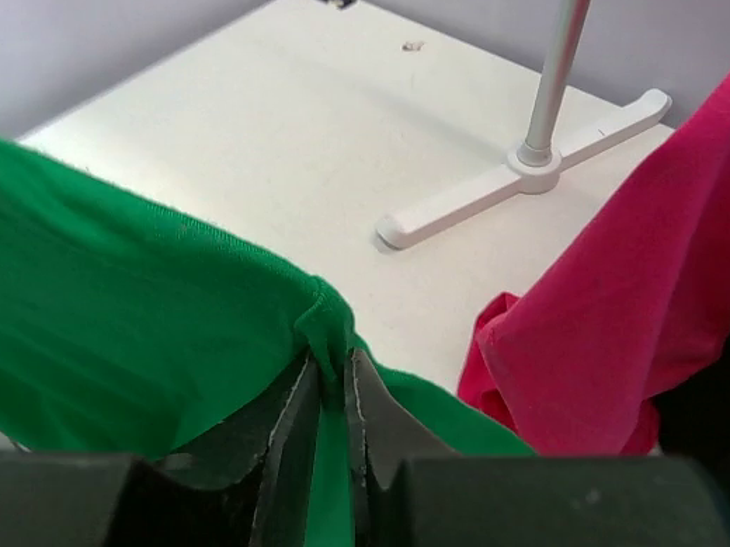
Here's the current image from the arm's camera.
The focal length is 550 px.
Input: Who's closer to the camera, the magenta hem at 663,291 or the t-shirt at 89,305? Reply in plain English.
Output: Of the two, the magenta hem at 663,291 and the t-shirt at 89,305, the one nearest the camera is the t-shirt.
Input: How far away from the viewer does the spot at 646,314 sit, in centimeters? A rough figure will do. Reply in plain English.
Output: The distance between the lens and the spot at 646,314 is 21 cm.
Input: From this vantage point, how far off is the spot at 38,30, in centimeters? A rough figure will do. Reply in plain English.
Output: The camera sees the spot at 38,30 at a depth of 70 cm.
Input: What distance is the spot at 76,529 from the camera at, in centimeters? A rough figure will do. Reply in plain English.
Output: The spot at 76,529 sits 3 cm from the camera.
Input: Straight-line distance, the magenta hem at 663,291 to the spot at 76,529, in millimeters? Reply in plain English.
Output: Measured point to point, the magenta hem at 663,291 and the spot at 76,529 are 208 mm apart.
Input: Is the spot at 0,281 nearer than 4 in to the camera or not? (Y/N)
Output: N
